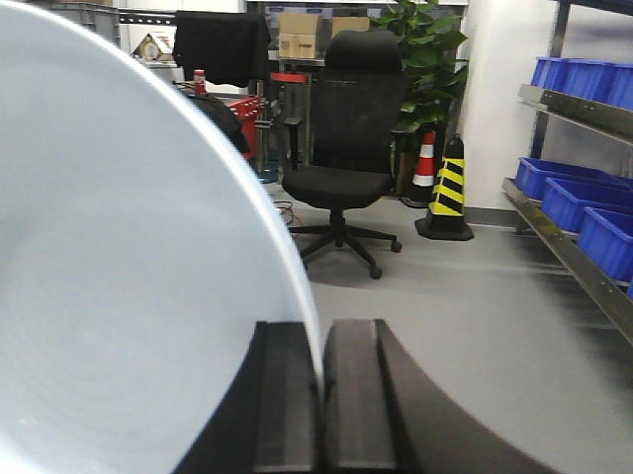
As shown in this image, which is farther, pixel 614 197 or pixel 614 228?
pixel 614 197

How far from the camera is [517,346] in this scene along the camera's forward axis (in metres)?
1.894

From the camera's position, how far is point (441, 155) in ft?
11.713

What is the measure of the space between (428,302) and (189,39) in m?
1.811

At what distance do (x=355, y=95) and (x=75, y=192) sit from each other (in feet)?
8.217

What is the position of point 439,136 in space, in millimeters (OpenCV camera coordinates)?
(845, -581, 3490)

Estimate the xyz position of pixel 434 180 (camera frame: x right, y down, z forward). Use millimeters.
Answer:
(805, -270, 3462)

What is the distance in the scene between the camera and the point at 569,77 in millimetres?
2162

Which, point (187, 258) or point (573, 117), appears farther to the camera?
point (573, 117)

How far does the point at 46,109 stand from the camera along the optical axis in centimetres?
13.6

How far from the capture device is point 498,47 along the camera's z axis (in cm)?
278.8

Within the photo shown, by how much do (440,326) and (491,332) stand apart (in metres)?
0.197

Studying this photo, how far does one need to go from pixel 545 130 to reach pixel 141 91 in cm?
300.5

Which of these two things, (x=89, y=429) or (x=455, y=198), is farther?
(x=455, y=198)

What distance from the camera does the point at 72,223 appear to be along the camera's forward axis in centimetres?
14.8

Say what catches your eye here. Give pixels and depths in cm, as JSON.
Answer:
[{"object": "steel rack carrying blue bins", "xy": [569, 194], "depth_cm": 211.2}, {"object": "white plate", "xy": [130, 266], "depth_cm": 14.4}]

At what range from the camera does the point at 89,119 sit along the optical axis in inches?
5.19

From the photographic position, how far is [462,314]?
2100 millimetres
